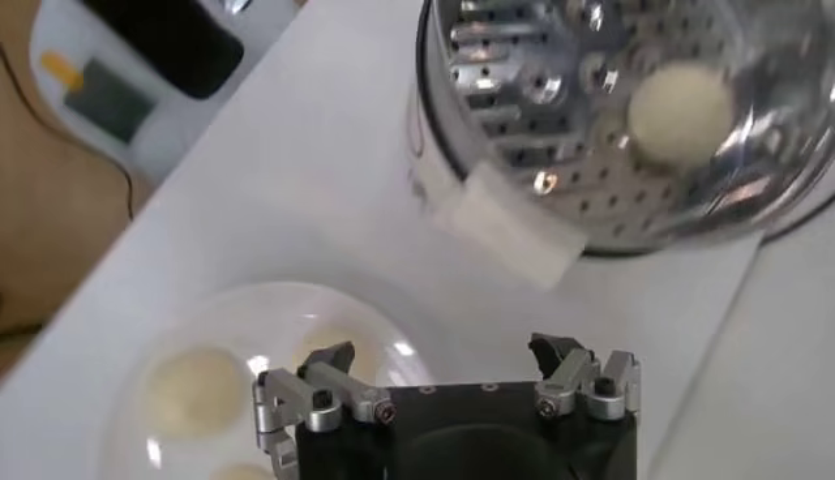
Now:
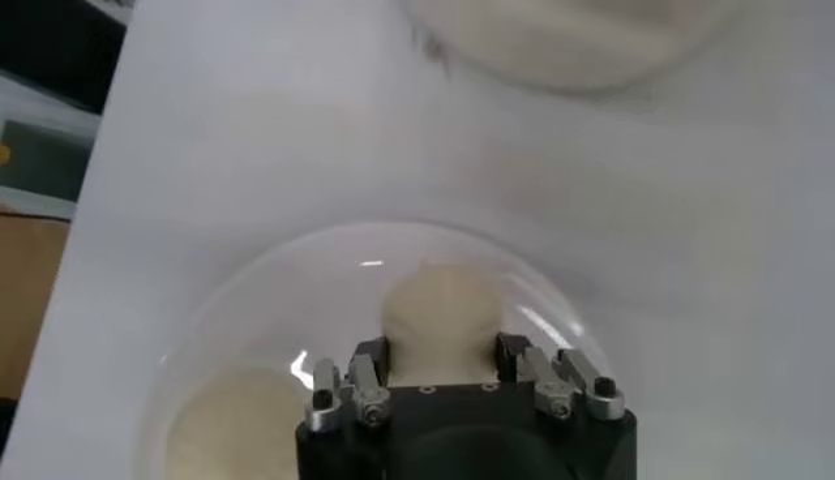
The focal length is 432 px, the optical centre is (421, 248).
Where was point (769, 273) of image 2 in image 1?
hidden
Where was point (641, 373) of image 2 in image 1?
hidden
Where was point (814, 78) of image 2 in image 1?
[657, 298]
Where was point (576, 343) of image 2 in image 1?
hidden
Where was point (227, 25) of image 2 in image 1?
[291, 118]
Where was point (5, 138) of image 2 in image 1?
[85, 71]
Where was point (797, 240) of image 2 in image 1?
hidden
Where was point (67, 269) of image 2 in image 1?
[122, 235]
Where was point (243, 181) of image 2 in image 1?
[259, 222]
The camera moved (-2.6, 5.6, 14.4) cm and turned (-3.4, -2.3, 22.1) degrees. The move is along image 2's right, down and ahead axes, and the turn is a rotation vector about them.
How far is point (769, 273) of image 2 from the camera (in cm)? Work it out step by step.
Match in image 1: hidden, so can't triangulate
Depth ≈ 33.0 cm
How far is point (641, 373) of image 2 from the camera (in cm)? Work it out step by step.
Match in image 1: hidden, so can't triangulate
Depth ≈ 31.5 cm
